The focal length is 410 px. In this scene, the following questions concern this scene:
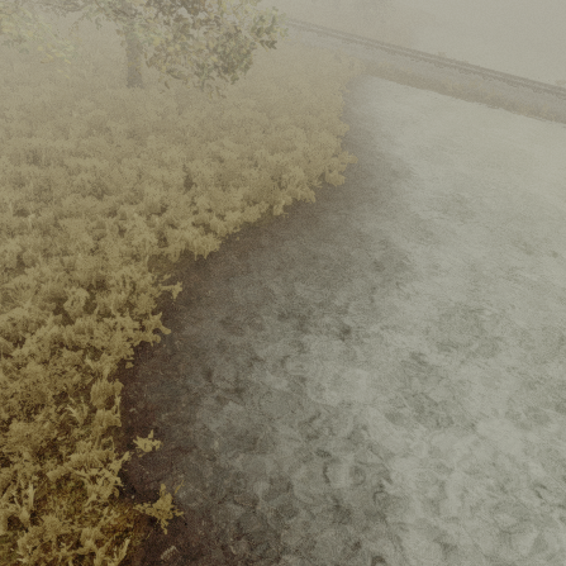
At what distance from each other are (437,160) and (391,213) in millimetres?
4891

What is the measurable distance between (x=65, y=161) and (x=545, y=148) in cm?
1931

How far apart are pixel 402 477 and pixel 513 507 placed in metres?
1.63

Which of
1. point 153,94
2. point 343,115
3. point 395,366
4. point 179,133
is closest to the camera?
point 395,366

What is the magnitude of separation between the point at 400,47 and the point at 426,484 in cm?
2474

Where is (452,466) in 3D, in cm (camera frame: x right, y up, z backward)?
(252, -268, -617)

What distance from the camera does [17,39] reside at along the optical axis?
33.9ft

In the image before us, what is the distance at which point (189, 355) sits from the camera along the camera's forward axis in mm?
6681

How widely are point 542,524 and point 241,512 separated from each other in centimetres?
418

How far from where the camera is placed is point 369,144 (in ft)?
45.3

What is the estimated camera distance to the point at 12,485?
4.94 meters

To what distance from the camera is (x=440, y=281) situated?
9.10 metres

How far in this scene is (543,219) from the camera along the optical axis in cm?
1229

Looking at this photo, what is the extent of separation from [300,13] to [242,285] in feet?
91.4

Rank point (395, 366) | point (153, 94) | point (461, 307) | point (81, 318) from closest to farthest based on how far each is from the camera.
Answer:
1. point (81, 318)
2. point (395, 366)
3. point (461, 307)
4. point (153, 94)

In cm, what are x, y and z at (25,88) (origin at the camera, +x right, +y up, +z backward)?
(-764, 585, -1193)

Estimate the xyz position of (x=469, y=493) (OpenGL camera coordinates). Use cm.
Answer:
(265, -294, -595)

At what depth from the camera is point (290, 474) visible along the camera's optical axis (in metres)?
5.70

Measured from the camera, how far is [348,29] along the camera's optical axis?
2657 centimetres

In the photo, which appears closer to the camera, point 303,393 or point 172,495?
point 172,495

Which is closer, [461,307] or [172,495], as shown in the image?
[172,495]

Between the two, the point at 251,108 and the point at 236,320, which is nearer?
the point at 236,320

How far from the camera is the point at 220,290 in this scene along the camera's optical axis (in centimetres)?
777
